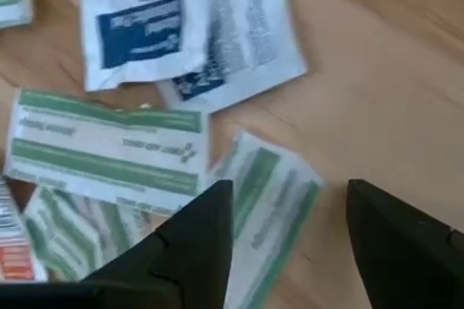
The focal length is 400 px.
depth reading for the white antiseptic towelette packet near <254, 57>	11 centimeters
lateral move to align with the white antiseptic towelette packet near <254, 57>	1 centimeter left
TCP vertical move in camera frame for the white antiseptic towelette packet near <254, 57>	up
